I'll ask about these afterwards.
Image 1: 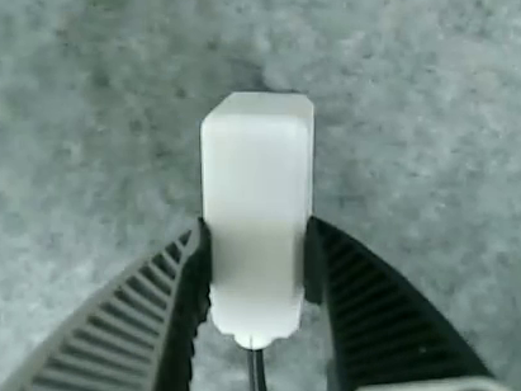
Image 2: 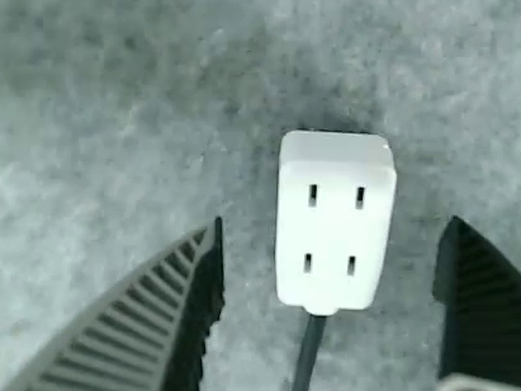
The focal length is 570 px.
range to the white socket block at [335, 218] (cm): 14.9
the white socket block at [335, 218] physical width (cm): 2.9
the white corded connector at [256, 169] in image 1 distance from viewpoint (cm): 11.5
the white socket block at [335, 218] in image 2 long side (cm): 5.3
